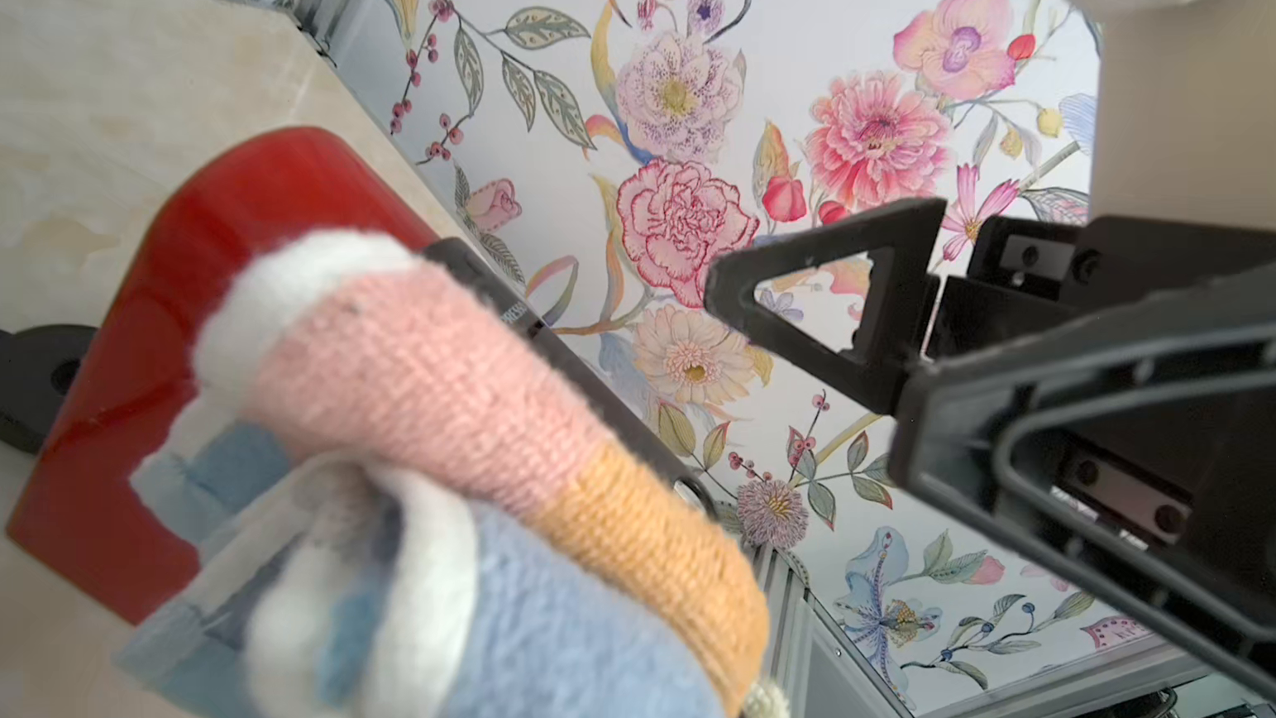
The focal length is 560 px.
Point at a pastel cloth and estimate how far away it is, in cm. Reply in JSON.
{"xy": [351, 349], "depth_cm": 5.2}
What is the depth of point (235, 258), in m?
0.161
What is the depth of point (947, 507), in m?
0.079
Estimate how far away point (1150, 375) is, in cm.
7.9
